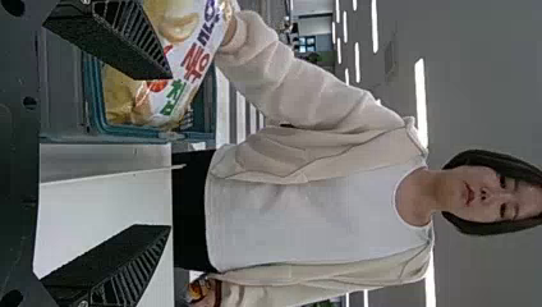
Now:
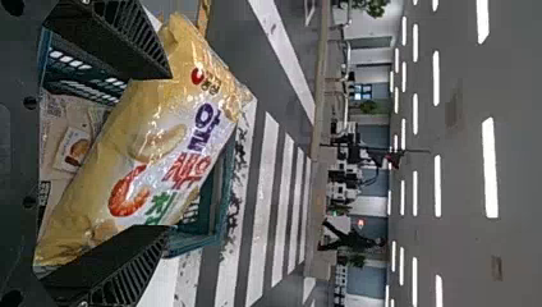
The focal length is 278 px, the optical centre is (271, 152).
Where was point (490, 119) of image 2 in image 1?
[421, 60]
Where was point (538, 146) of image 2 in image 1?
[457, 80]
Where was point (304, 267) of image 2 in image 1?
hidden
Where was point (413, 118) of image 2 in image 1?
[355, 67]
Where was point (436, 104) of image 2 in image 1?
[375, 51]
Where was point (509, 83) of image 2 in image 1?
[436, 26]
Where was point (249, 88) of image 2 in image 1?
hidden
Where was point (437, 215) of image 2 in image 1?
hidden
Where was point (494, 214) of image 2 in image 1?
[425, 144]
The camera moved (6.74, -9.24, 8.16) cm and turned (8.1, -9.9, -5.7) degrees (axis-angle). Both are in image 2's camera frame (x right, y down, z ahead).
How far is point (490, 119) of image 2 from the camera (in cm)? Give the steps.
In image 1: (421, 60)
Lens distortion: small
With the camera's turn undone = (421, 60) rotated by (-8.1, 9.9, 5.7) degrees = (491, 113)
Disparity in y = 113 - 119 = -6 px, too small to triangulate
Estimated depth ≈ 350.3 cm
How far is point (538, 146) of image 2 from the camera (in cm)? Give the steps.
In image 1: (457, 80)
Lens distortion: small
With the camera's turn undone = (457, 80) rotated by (-8.1, 9.9, 5.7) degrees = (536, 137)
Disparity in y = 137 - 146 = -9 px, too small to triangulate
Estimated depth ≈ 259.6 cm
